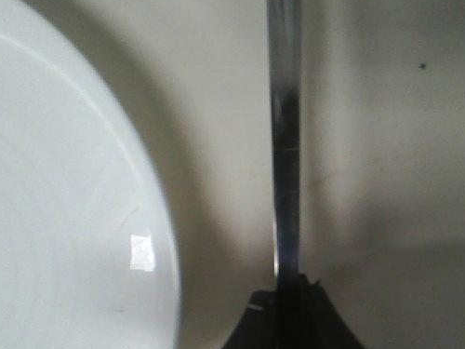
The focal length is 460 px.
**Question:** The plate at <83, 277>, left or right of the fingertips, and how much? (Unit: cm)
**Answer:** left by 6.4 cm

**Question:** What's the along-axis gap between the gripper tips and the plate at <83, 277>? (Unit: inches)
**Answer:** 1.0 in

